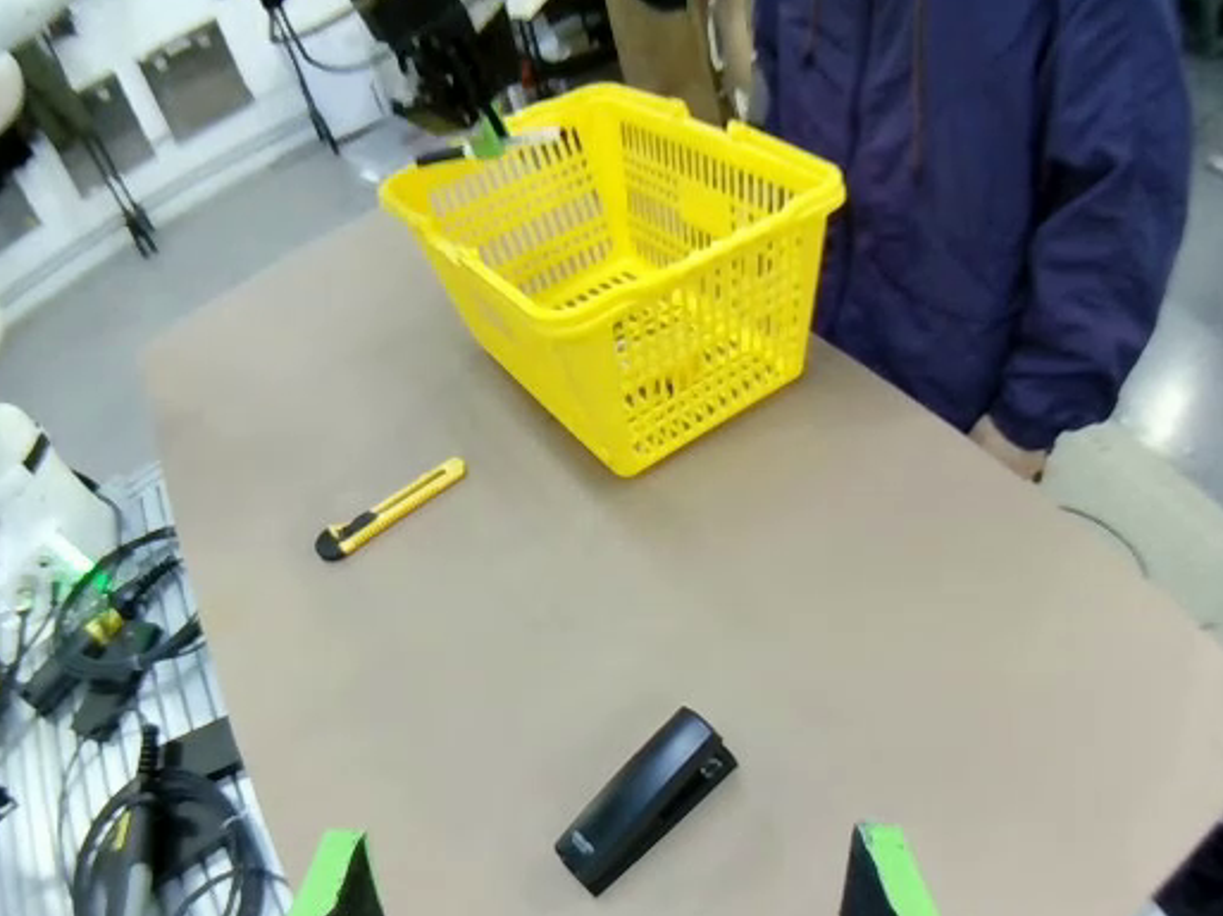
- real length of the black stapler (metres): 0.11
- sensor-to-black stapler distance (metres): 0.47
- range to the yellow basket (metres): 0.55
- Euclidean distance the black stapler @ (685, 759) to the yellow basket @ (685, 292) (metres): 0.30
